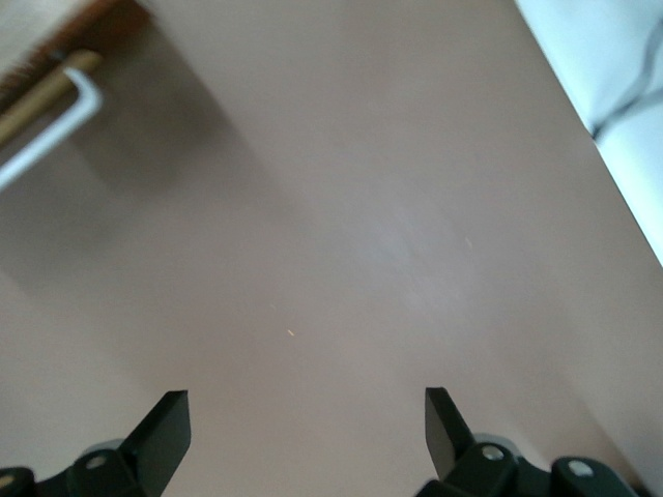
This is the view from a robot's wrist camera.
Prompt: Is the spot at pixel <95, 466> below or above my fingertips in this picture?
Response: Below.

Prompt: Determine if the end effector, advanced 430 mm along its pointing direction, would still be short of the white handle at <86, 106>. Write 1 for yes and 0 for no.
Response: 0

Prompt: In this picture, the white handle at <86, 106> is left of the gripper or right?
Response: Left.

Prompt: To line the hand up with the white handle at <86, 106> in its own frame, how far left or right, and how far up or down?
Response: 202 mm left and 163 mm up.

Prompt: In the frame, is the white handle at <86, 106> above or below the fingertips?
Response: Above.

